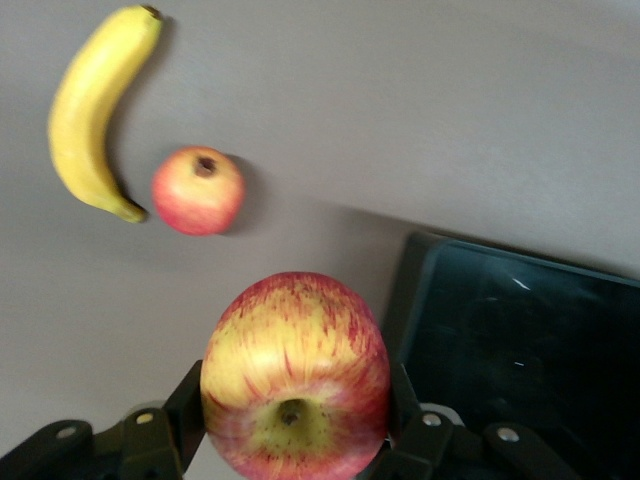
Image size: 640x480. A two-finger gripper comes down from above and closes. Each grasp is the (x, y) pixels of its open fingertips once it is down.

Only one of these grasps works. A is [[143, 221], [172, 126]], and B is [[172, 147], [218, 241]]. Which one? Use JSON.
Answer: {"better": "B", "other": "slips"}

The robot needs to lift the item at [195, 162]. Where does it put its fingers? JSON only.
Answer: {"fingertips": [[182, 141], [219, 240]]}

